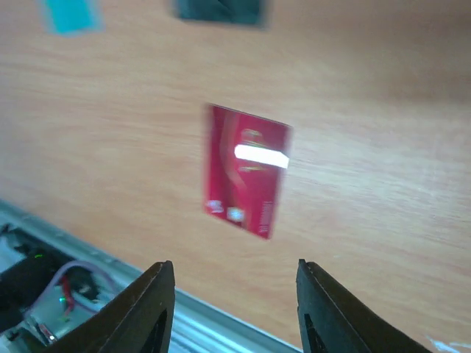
Q: How much more forward travel do the fingers need to be level with the red card? Tell me briefly.
A: 90 mm.
Q: how far left right up down to get on the red card
Answer in a sentence.
A: Correction is 7 mm to the right and 9 mm up.
